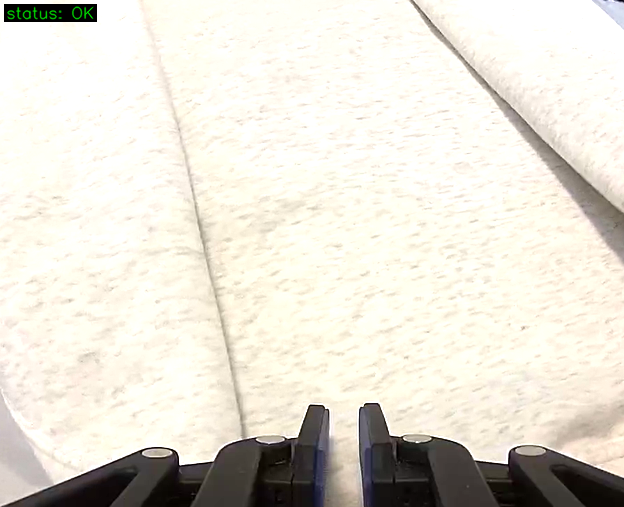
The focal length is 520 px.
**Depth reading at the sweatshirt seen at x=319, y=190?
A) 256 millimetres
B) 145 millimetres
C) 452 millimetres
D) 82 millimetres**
A) 256 millimetres

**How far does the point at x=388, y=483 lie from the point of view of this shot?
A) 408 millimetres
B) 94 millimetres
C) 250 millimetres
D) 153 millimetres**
B) 94 millimetres

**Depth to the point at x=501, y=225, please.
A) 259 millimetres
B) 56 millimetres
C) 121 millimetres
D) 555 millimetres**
A) 259 millimetres

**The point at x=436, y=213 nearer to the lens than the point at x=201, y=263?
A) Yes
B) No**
B) No

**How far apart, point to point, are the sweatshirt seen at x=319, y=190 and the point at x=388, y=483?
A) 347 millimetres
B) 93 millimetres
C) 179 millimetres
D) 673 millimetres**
C) 179 millimetres

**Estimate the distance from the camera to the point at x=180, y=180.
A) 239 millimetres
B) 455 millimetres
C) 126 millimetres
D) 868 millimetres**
A) 239 millimetres

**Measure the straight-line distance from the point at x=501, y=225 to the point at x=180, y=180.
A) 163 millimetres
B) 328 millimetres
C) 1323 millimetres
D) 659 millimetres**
A) 163 millimetres

